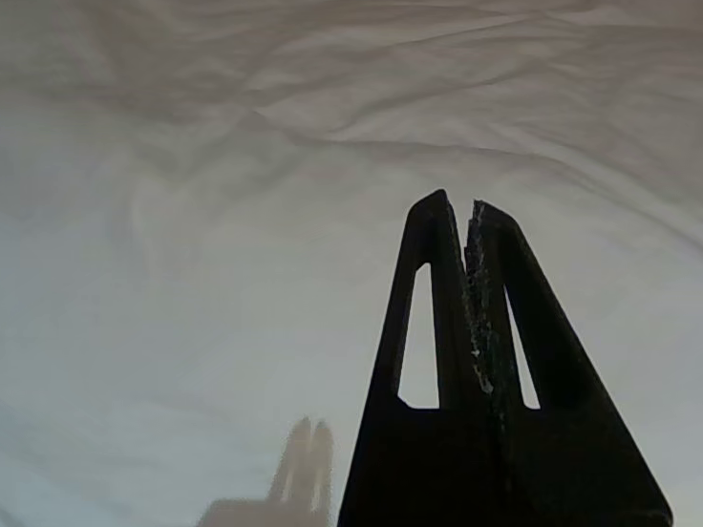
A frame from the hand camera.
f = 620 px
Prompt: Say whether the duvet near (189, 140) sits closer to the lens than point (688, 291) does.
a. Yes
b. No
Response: b

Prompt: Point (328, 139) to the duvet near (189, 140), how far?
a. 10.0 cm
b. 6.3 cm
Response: a

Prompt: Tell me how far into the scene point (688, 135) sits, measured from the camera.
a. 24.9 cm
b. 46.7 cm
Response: b

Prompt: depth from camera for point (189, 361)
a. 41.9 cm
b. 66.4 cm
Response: a

